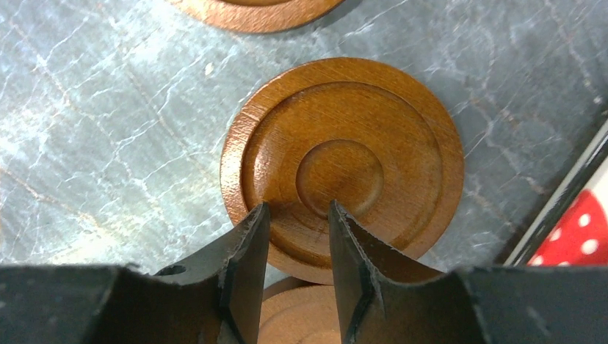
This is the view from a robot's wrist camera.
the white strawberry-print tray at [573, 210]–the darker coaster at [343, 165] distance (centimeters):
11.2
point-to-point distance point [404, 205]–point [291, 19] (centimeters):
9.6
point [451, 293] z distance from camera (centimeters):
3.5
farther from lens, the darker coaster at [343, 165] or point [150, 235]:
point [150, 235]
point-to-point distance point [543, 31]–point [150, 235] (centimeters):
20.7
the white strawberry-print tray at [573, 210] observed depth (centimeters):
15.0
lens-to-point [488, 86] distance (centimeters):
13.7
